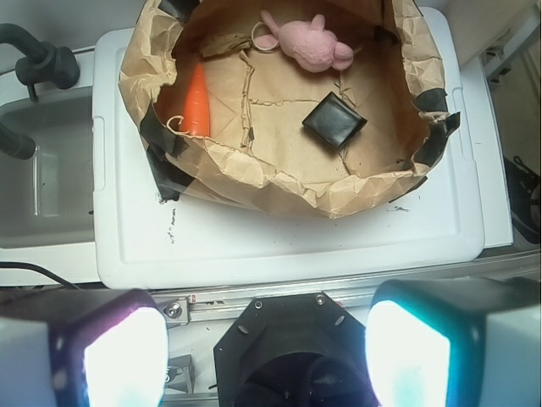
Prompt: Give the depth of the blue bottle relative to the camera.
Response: not in view

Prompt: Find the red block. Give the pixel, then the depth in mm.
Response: not visible

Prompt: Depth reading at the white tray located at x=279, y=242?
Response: 291 millimeters

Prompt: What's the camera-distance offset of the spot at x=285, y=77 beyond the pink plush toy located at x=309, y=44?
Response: 41 millimeters

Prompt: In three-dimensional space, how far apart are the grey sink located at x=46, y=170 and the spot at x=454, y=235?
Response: 464 millimeters

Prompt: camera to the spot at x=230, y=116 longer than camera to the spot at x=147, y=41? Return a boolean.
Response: true

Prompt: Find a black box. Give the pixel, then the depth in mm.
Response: x=335, y=121, 273 millimeters

